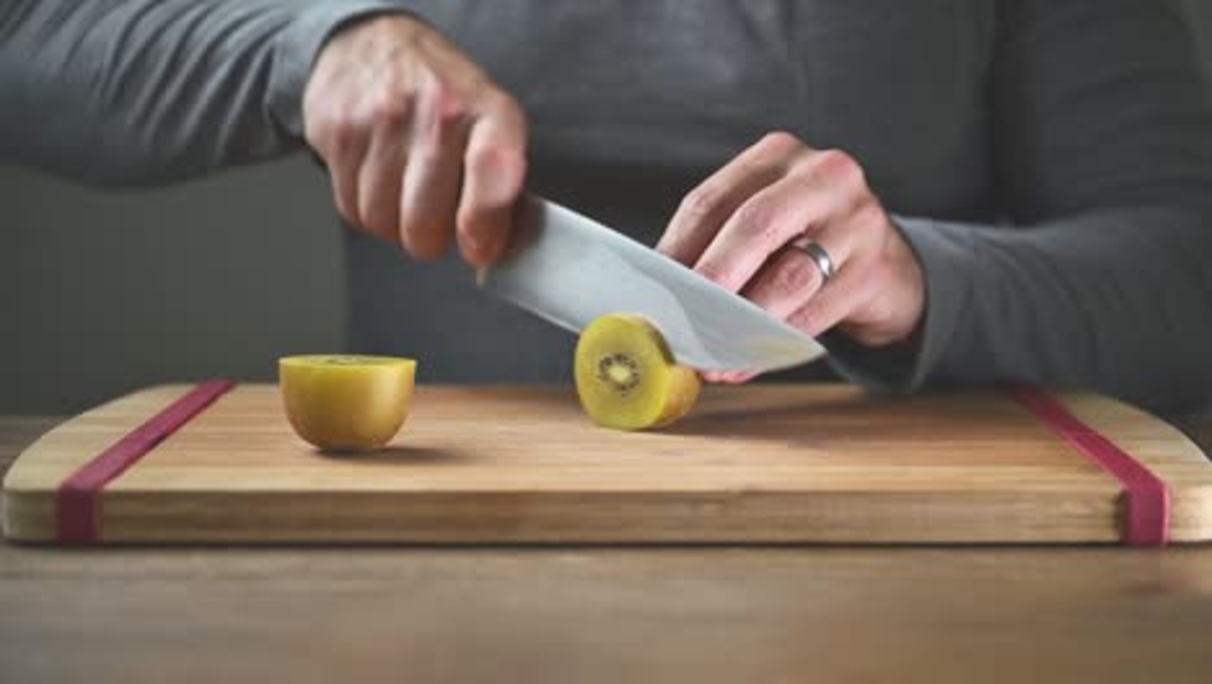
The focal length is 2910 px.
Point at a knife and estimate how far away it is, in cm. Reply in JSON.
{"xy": [640, 286], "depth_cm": 117.0}
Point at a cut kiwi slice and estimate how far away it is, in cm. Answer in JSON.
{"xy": [345, 397], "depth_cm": 108.1}
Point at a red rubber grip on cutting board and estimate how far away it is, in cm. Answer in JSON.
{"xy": [120, 459], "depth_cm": 107.6}
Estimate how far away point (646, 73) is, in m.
1.405
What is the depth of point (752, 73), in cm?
140.6
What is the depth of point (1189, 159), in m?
1.408
